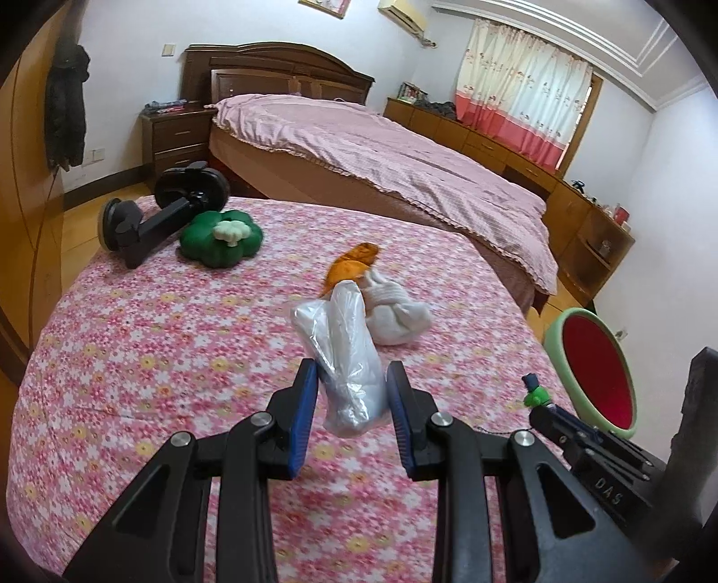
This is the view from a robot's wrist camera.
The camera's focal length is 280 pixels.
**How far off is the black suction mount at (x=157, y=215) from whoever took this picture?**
227 mm.

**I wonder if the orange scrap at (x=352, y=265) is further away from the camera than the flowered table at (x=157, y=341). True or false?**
True.

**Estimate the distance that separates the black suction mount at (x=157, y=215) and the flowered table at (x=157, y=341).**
141 mm.

